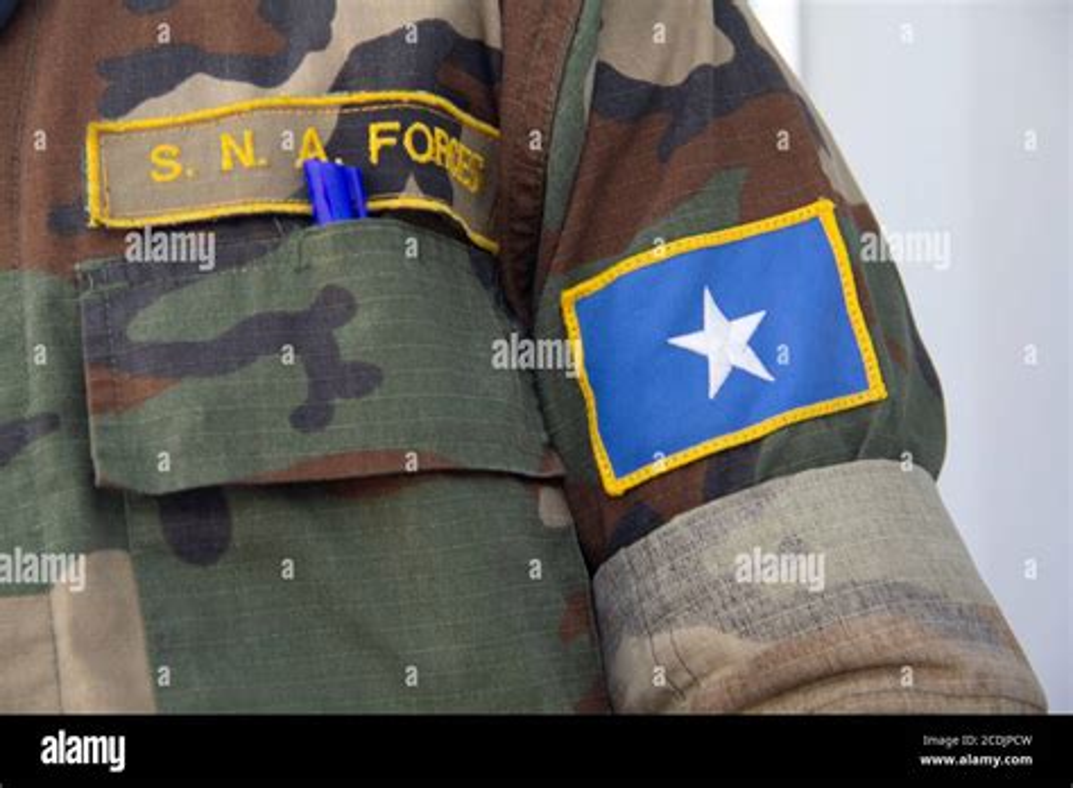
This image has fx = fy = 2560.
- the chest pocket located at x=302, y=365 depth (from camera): 30 in
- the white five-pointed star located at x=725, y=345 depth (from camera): 30 in
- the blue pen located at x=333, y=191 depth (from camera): 30 in
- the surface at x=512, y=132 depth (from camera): 31 in
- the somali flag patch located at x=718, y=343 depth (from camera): 30 in
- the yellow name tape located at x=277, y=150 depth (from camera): 31 in
